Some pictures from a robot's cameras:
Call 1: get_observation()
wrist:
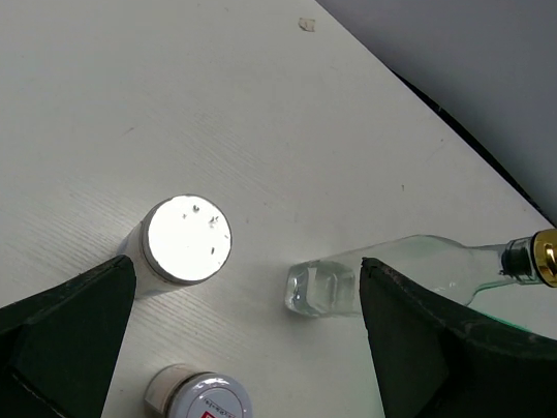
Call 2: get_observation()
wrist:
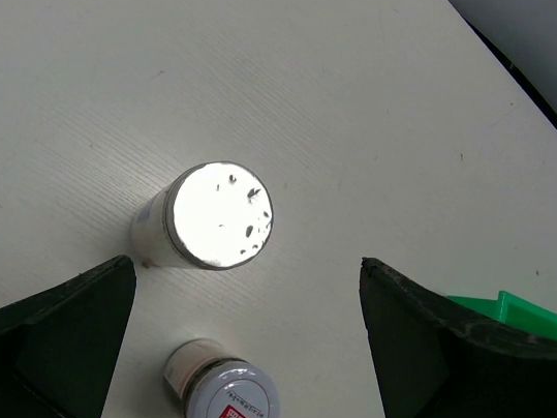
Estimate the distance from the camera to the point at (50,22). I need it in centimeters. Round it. 32
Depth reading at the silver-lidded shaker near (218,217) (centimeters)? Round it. 21
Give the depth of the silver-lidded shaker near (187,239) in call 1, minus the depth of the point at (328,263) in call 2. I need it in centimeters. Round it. -16
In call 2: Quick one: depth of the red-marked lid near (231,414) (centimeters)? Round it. 25
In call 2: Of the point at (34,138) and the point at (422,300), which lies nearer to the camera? point at (422,300)
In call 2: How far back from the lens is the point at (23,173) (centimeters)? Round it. 30
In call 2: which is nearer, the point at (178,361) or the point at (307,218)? point at (178,361)
